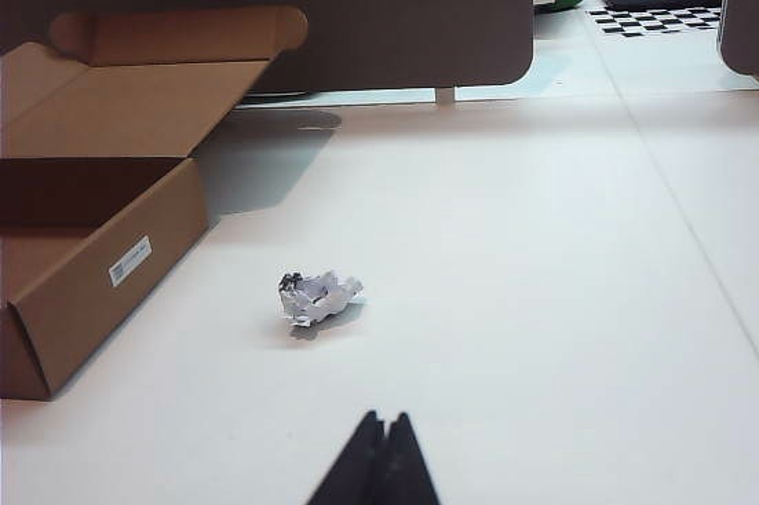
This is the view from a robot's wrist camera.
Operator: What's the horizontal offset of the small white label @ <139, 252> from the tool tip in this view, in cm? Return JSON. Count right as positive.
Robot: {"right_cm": -19.6}
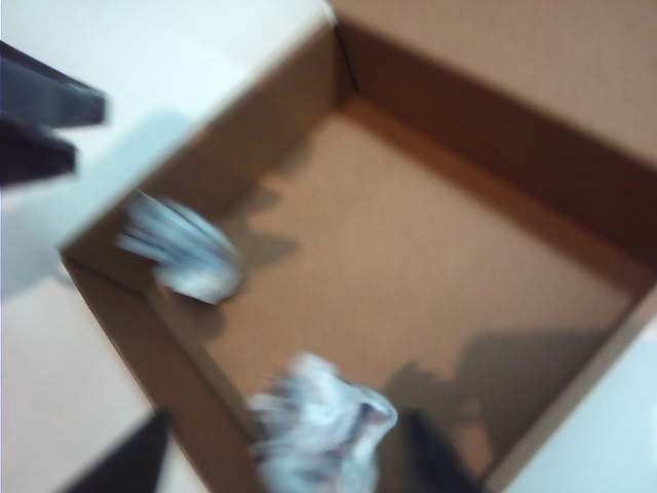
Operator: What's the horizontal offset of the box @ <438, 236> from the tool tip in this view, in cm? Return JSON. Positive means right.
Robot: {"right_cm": 6.0}
